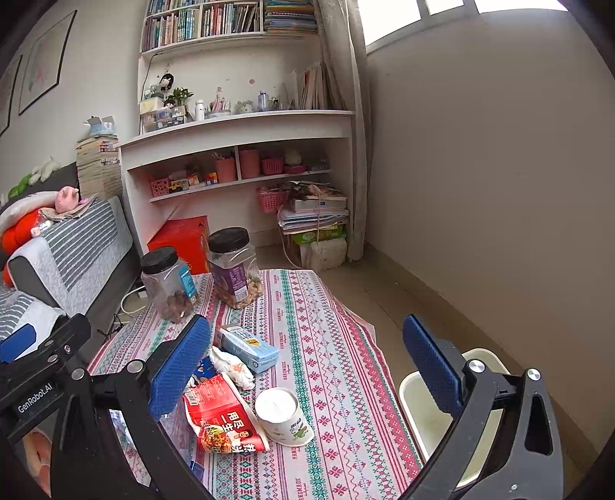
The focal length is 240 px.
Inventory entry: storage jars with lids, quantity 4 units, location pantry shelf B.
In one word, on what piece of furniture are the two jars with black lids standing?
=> Table.
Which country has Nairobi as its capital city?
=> Nairobi is the capital city of Kenya.
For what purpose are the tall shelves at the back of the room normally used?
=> Storing books and other items.
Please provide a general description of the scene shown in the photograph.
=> The photograph shows a domestic room in which robotic grippers extend over a table covered with a patterned cloth. Two lidded jars, a red packet and several other small items rest on the table. Shelves filled with books and assorted objects stand in the background, with a sofa to the left and a pale bin to the right.
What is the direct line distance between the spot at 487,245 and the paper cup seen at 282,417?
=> 67 cm
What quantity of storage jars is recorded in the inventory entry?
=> The inventory entry records a quantity of 4 units.
